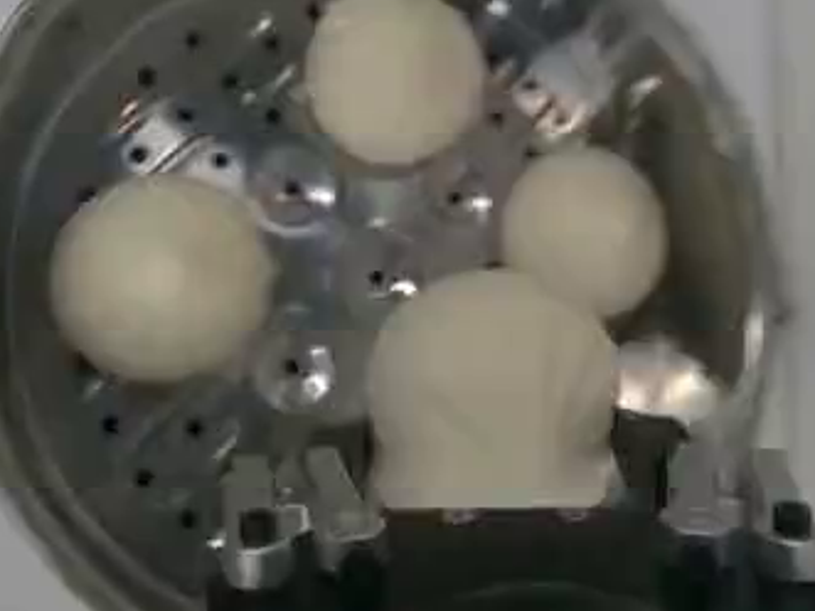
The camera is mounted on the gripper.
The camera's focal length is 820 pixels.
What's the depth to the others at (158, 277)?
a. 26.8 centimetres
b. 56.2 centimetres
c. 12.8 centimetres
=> a
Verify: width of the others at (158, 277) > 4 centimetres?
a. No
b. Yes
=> b
